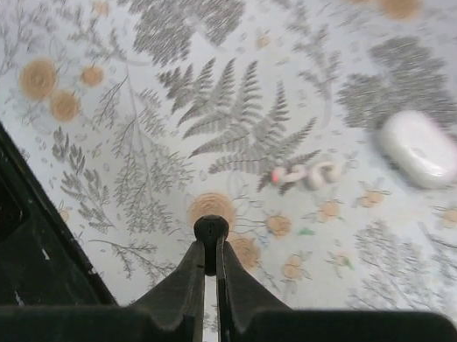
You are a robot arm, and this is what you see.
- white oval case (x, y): (418, 149)
